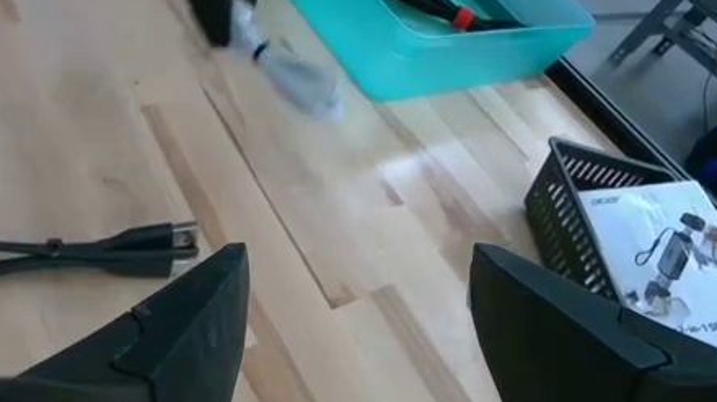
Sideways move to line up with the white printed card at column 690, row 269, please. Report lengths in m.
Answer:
Approximately 0.207 metres to the right.
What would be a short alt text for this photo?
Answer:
Robot gripper above a cluttered wooden tabletop
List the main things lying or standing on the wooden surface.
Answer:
Teal bin, dark basket with a white printed box, black cable with a plug, clear plastic-looking item
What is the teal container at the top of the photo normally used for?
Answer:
It is used for holding and organizing small items.
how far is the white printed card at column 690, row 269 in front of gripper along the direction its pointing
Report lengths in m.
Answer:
That'd be 0.176 metres.
